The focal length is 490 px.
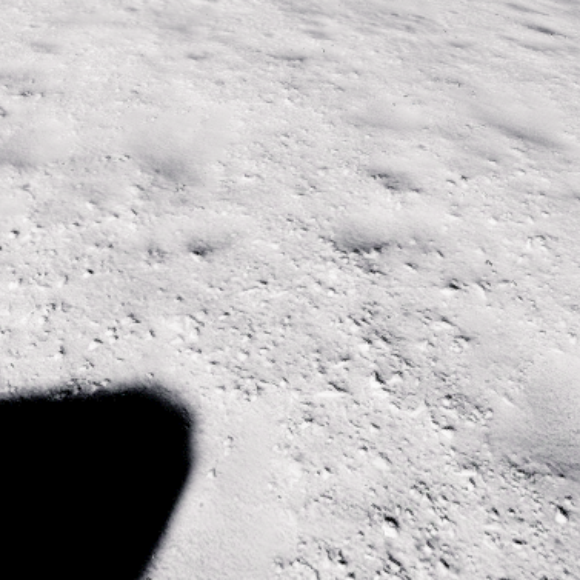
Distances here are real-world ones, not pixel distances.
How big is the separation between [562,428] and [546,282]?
1.33 m

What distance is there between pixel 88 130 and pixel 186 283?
288cm

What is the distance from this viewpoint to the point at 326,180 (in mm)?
4970

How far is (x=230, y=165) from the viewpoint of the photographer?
5.19 metres

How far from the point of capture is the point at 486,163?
5.19m

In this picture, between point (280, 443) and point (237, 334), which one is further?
point (237, 334)

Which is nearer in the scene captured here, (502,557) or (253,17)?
(502,557)

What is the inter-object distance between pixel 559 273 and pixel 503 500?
2088 millimetres

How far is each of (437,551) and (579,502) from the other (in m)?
0.89

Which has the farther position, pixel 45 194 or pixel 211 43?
pixel 211 43

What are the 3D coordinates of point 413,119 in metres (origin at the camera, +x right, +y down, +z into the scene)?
(1.52, -2.11, 5.87)

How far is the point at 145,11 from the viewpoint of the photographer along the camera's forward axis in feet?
27.9

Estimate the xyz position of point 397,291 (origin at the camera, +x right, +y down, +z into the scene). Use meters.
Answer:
(0.87, 0.00, 3.92)

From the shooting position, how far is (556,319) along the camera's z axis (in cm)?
370

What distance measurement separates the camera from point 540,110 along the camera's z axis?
6092 mm

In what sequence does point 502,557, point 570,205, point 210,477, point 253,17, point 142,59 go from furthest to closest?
point 253,17, point 142,59, point 570,205, point 210,477, point 502,557

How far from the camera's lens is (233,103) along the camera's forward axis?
20.1 feet

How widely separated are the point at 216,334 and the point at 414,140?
339 cm

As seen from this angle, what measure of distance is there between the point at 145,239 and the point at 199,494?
2336 mm

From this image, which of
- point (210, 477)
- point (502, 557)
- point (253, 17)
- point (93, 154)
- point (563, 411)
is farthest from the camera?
point (253, 17)

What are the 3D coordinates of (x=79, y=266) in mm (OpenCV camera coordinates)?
(-1745, -206, 4191)

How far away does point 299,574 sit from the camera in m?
2.62

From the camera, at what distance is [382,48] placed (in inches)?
293
